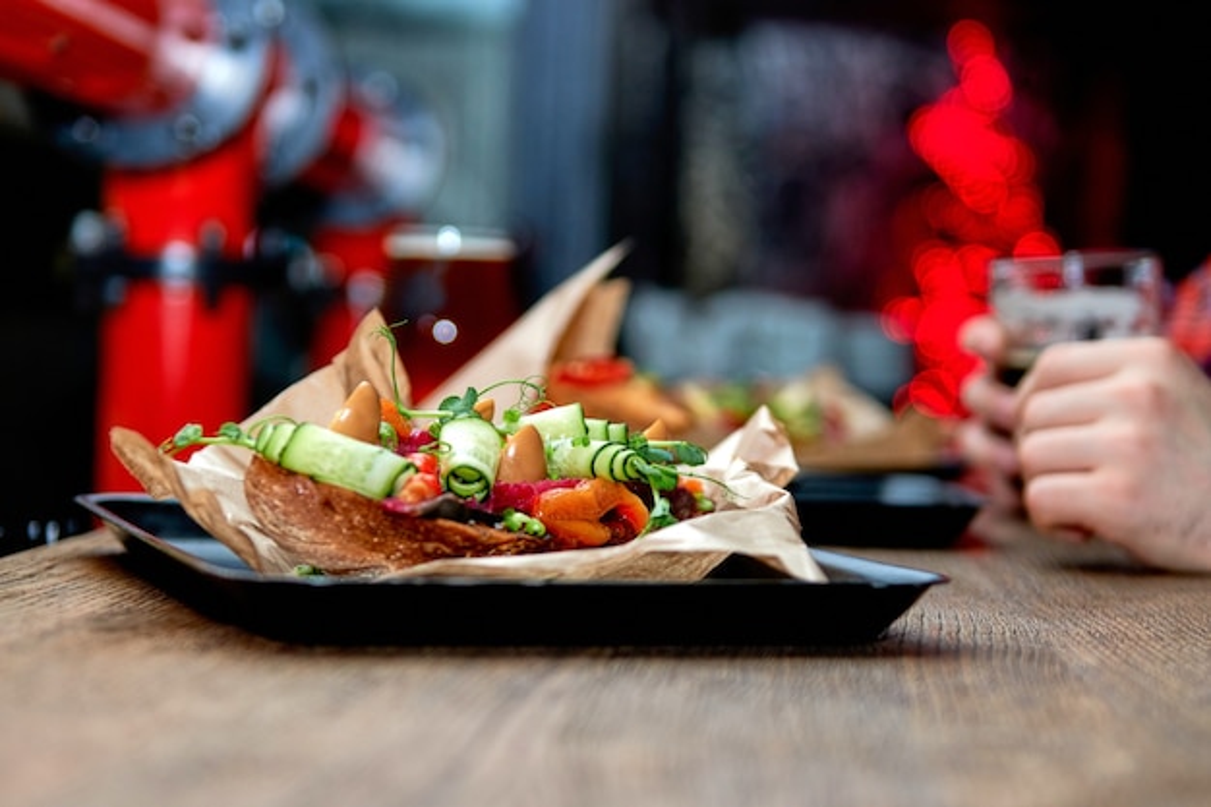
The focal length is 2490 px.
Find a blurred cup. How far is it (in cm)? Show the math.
Location: (1072, 300)
Edge pixels: (995, 316), (1163, 281)
Span in pixels = √((1163 − 995)² + (316 − 281)²) = 172 px
Real span ≈ 7.9 cm
Distance from the camera = focal length × real span ÷ span in pixels = 2490 × 7.9 ÷ 172 = 114.4 cm
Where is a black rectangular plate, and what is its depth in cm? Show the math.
Location: (509, 602)
Edge pixels: (130, 564), (943, 579)
Span in pixels = √((943 − 130)² + (579 − 564)²) = 813 px
Real span ≈ 23.7 cm
Distance from the camera = focal length × real span ÷ span in pixels = 2490 × 23.7 ÷ 813 = 72.6 cm
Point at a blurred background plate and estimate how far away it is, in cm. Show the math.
Location: (883, 509)
Edge pixels: (796, 504), (975, 511)
Span in pixels = √((975 − 796)² + (511 − 504)²) = 179 px
Real span ≈ 7.7 cm
Distance from the camera = focal length × real span ÷ span in pixels = 2490 × 7.7 ÷ 179 = 107.1 cm
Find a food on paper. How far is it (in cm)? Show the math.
Location: (457, 480)
Edge pixels: (163, 449), (720, 488)
Span in pixels = √((720 − 163)² + (488 − 449)²) = 558 px
Real span ≈ 17.1 cm
Distance from the camera = focal length × real span ÷ span in pixels = 2490 × 17.1 ÷ 558 = 76.3 cm
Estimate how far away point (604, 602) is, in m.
0.72
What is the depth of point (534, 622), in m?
0.72
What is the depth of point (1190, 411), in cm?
106.4
